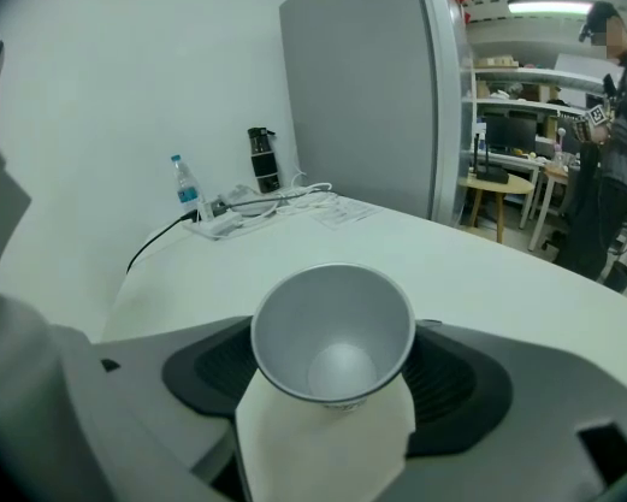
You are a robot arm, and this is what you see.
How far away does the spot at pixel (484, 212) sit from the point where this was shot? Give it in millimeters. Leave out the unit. 1613
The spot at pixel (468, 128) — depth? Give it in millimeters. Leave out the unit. 365
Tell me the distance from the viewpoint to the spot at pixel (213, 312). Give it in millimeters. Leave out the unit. 228
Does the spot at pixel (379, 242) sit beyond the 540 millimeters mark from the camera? Nope.
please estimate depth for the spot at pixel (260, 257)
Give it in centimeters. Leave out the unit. 32.3
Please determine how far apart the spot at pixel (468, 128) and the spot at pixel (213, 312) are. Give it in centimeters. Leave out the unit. 77.4
